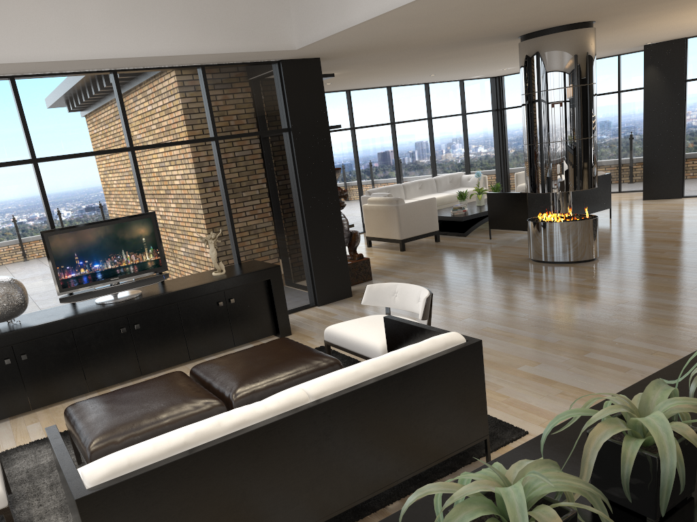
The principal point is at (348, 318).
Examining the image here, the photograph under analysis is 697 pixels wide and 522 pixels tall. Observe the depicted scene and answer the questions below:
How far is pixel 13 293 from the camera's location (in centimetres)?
487

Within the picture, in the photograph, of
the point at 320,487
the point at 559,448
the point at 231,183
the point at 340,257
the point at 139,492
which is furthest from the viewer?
the point at 340,257

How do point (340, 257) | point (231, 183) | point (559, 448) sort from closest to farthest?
point (559, 448) → point (231, 183) → point (340, 257)

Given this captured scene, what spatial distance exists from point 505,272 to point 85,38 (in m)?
5.16

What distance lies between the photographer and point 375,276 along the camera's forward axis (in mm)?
8268

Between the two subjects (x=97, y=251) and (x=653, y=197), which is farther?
(x=653, y=197)

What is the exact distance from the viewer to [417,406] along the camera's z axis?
2978 millimetres

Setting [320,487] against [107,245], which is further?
[107,245]

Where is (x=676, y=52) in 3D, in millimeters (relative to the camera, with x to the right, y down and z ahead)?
(5666, -4602, 10387)

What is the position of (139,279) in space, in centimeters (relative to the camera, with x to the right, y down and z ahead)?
(-194, -36, 556)

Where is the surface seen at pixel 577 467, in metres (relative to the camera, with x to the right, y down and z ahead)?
(0.52, 0.34, 1.36)

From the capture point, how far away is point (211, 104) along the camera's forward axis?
19.9 feet

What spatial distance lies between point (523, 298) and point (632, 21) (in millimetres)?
3792

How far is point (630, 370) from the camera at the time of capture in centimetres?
430

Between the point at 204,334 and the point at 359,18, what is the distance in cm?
312

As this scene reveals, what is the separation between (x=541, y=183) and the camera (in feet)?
24.2

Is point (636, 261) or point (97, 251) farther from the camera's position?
point (636, 261)

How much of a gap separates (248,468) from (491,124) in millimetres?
12727

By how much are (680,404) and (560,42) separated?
673 centimetres

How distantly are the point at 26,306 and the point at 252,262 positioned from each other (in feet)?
7.22

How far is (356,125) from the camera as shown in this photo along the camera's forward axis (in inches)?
460

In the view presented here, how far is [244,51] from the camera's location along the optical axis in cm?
556

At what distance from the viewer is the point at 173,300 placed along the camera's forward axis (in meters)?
5.46
